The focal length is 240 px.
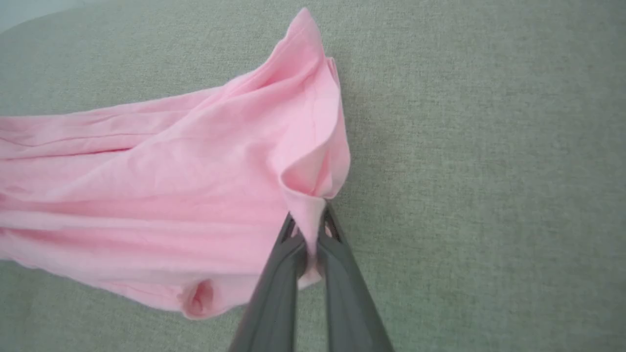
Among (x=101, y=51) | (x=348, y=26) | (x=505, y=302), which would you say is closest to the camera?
(x=505, y=302)

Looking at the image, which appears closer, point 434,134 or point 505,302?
point 505,302

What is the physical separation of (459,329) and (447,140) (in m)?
0.10

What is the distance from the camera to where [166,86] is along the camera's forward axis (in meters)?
0.22

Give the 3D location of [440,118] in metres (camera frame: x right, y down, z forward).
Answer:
(0.078, -0.047, 0.146)

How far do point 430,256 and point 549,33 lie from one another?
17.0 cm

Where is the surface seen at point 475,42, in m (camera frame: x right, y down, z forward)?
(0.110, -0.104, 0.159)

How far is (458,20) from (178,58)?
9.89 inches

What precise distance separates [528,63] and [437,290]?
152mm

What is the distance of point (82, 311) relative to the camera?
0.18 m

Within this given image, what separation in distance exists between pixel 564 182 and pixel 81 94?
1.438 feet

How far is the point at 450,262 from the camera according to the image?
122mm

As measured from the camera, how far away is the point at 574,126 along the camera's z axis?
12.7 centimetres

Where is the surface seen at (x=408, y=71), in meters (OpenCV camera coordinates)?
(0.064, -0.084, 0.163)

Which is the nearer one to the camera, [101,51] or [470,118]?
[470,118]

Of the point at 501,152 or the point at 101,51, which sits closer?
the point at 501,152

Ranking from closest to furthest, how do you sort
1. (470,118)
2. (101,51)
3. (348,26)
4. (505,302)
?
(505,302) → (470,118) → (348,26) → (101,51)

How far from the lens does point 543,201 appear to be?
0.394ft

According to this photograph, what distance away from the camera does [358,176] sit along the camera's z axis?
14.7 cm

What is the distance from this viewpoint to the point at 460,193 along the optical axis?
130 mm

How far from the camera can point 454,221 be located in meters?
0.13

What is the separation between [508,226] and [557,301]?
0.04 m

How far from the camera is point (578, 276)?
0.11 metres
